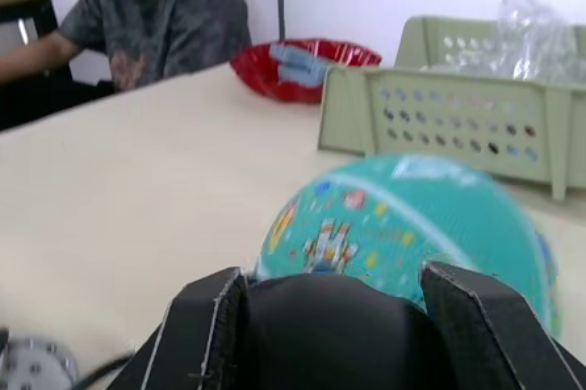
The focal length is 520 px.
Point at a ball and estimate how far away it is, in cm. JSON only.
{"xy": [383, 216], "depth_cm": 24.5}
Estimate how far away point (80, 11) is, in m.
1.316
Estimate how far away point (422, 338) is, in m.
0.081
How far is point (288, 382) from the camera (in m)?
0.074
